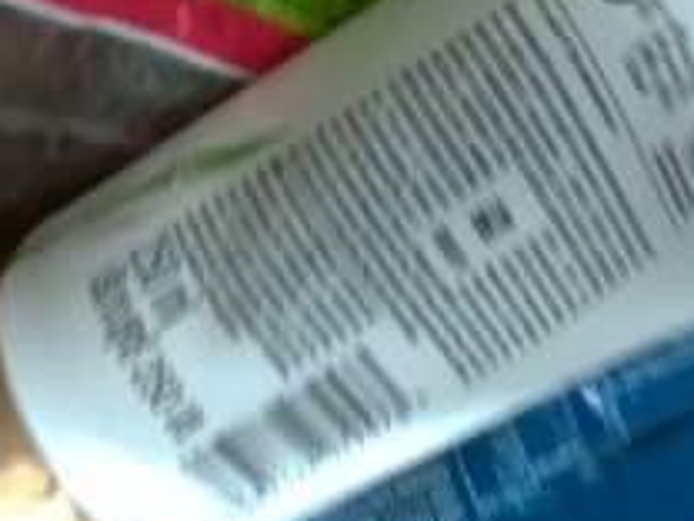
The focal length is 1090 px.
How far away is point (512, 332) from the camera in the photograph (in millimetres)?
125

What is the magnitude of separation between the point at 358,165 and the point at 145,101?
0.029m

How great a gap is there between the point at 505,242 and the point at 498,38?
0.88 inches

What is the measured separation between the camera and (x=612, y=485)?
0.477ft

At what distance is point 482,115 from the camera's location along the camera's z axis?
0.376 ft

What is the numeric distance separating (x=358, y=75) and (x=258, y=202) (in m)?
0.018

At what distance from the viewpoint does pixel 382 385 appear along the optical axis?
12.6 cm

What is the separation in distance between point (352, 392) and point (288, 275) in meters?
0.016

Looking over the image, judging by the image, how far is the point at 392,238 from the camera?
0.119 meters

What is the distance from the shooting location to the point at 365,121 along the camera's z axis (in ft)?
0.385

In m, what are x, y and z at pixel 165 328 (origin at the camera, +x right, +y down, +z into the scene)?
(-0.020, 0.007, 0.124)

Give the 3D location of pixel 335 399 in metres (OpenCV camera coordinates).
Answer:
(-0.001, 0.016, 0.126)

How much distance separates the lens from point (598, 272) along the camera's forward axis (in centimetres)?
12.2

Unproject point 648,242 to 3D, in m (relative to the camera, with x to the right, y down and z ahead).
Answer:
(0.035, -0.002, 0.121)

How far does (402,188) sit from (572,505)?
2.20 inches

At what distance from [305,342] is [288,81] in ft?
0.096

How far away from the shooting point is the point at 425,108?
4.54 inches

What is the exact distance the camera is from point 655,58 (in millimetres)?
112
